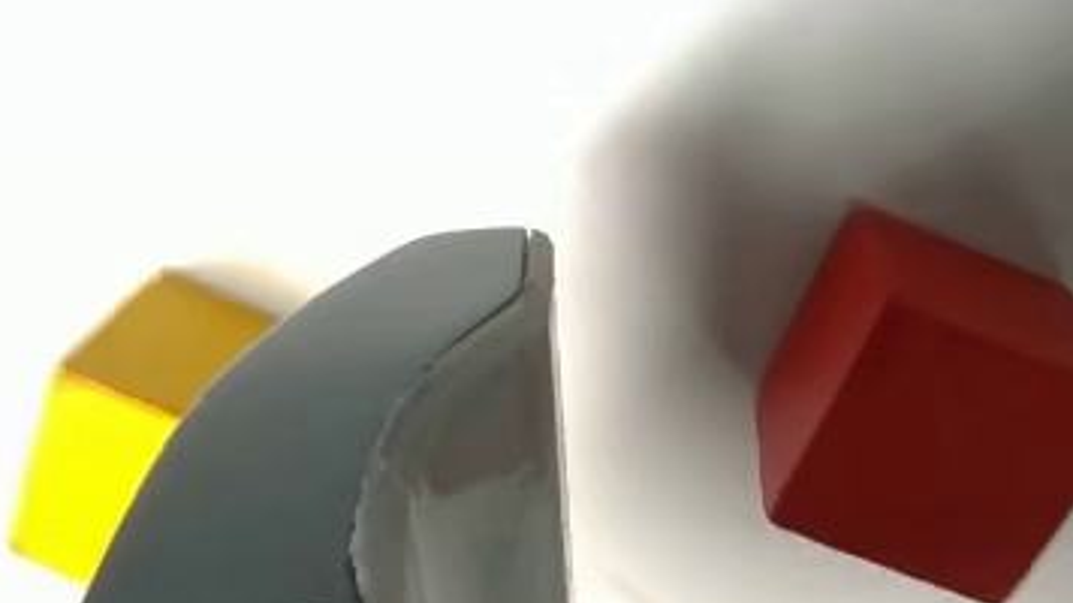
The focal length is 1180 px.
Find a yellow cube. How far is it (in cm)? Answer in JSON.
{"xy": [143, 366], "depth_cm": 19.1}
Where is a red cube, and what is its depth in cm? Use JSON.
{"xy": [947, 402], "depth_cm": 16.6}
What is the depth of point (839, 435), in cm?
17.1
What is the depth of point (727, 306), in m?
0.207
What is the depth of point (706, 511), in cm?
22.6
